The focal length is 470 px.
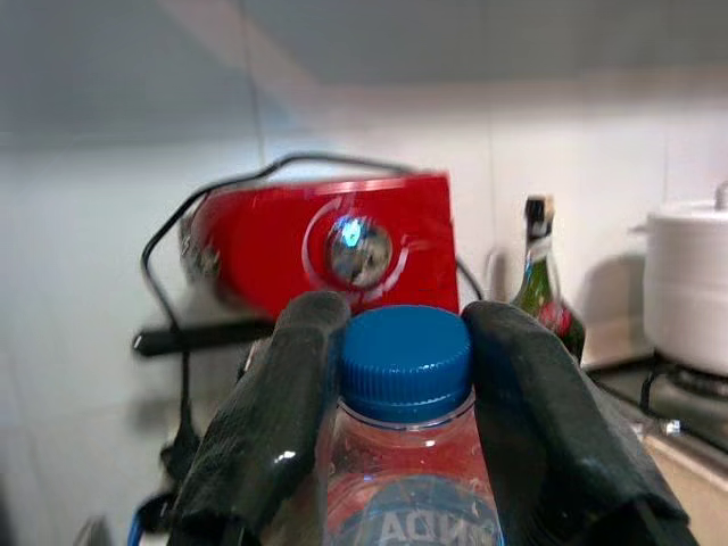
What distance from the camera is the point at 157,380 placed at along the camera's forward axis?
1.661 ft

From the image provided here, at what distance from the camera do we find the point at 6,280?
458 millimetres

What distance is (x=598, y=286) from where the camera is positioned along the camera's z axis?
25.37 inches

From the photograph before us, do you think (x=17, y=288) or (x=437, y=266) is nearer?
(x=437, y=266)

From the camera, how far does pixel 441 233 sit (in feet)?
1.156

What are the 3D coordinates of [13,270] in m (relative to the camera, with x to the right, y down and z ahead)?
(-0.352, -0.003, 0.458)

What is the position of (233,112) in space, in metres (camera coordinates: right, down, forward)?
(-0.143, -0.171, 0.493)

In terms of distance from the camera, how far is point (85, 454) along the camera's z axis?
1.618ft

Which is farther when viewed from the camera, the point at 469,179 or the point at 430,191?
the point at 469,179

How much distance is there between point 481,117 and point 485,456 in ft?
1.775

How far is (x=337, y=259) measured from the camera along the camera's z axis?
0.329 m

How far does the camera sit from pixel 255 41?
484 millimetres

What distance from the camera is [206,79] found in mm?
479

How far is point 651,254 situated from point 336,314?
556 millimetres

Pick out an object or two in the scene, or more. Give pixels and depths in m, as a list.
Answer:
- white pot (688, 286): 0.487 m

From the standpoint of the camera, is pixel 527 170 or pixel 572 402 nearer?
pixel 572 402

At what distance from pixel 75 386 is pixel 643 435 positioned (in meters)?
0.582

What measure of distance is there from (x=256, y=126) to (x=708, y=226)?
18.85 inches
